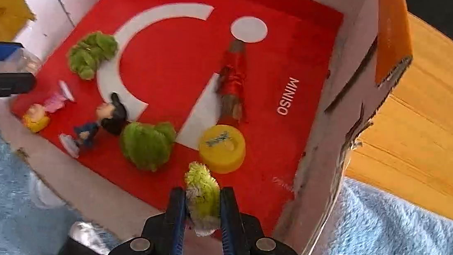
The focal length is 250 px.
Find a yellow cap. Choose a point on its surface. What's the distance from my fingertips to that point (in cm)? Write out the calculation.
Where the fingertips would meet: pixel (203, 208), depth ≈ 12.9 cm
Yellow cap: pixel (221, 147), depth ≈ 15.8 cm
Forward = object depth − fingertip depth = 15.8 − 12.9 = 2.9 cm
Right of the fingertips ≈ 1.2 cm
Down from the fingertips ≈ -3.1 cm
Total distance = √(forward² + right² + down²) = √(2.9² + 1.2² + (-3.1)²) = 4.4 cm
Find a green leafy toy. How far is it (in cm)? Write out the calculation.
Location: (145, 145)
Opposite edges: (120, 146), (171, 147)
Size in pixels = √((171 − 120)² + (147 − 146)²) = 51 px
Actual size ≈ 3.2 cm
Distance from the camera = focal length × actual size ÷ size in pixels = 250 × 3.2 ÷ 51 = 15.7 cm
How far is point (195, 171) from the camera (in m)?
0.13
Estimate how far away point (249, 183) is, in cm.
16.1
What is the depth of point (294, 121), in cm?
17.7
